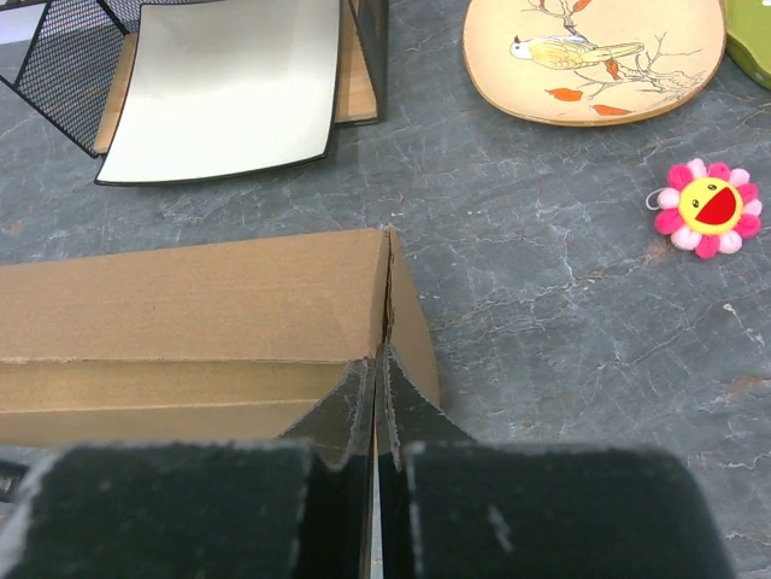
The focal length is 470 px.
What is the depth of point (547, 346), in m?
0.319
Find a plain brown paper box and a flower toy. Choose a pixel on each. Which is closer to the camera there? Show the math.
Plain brown paper box: pixel (201, 343), depth ≈ 14.6 cm
Flower toy: pixel (711, 205), depth ≈ 31.0 cm
Depths: 14.6 < 31.0
Answer: plain brown paper box
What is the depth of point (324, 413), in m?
0.092
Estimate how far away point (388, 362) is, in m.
0.125
